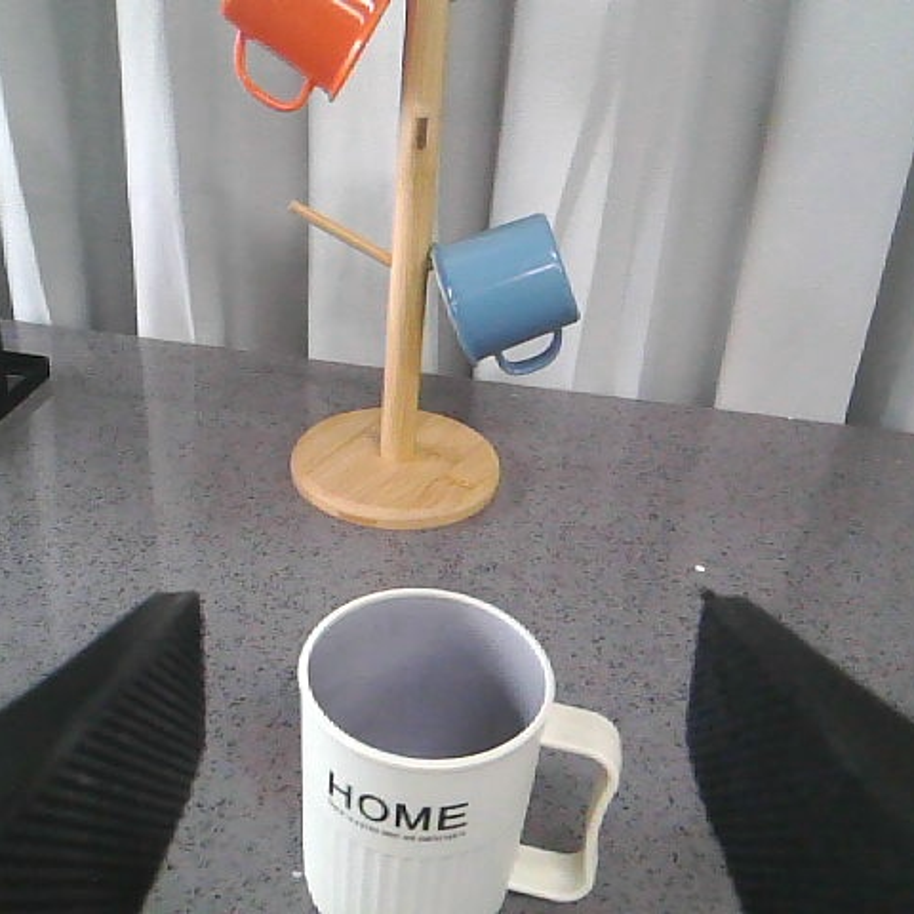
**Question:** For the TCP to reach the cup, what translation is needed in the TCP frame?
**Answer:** Left: 9 mm / down: 121 mm / forward: 123 mm.

